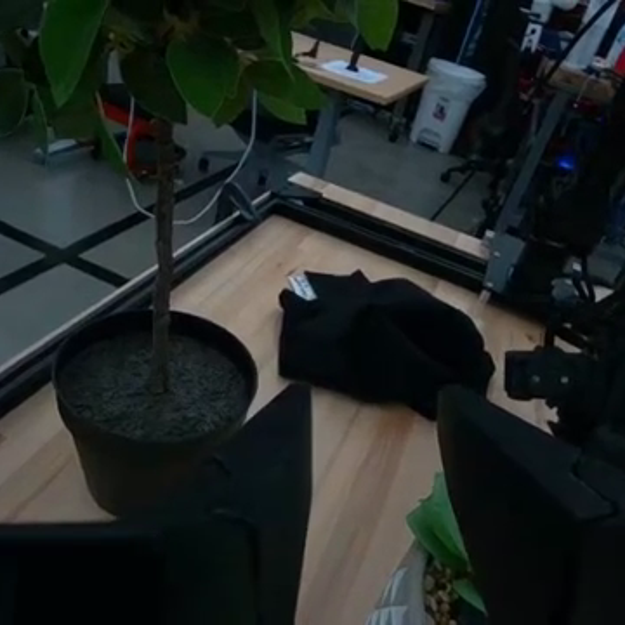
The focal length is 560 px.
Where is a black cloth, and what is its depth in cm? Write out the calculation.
Position in the image: (379, 344)
Edge pixels: (369, 402), (400, 279)
Size in pixels = sqrt((400 - 369)**2 + (402 - 279)**2) = 127 px
Actual size ~ 12.2 cm
Depth = focal length * actual size / size in pixels = 560 * 12.2 / 127 = 53.8 cm
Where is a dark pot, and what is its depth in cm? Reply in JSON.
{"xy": [136, 467], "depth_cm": 31.3}
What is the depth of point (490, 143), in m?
4.185
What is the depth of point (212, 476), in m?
0.070
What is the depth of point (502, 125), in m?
4.141
